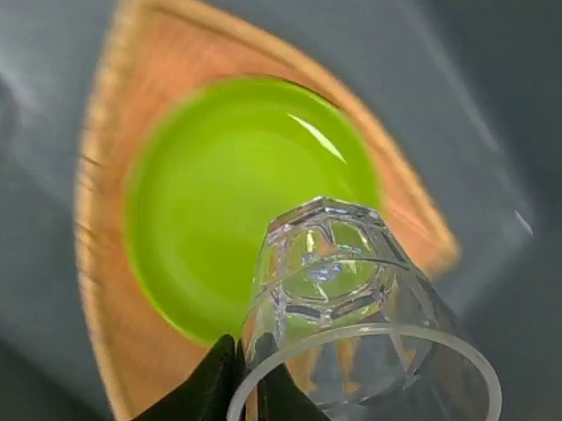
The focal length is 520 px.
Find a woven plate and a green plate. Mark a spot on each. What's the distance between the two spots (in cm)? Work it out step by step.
Woven plate: pixel (172, 44), depth ≈ 26.6 cm
Green plate: pixel (251, 148), depth ≈ 29.5 cm
Offset across the image ≈ 6.1 cm
Depth offset = 29.5 - 26.6 = 2.9 cm
Total distance = √(offset across the image² + depth offset²) = √(6.1² + 2.9²) = 6.8 cm
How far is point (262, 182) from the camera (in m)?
0.301
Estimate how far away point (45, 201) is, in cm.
28.7
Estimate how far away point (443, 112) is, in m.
0.349
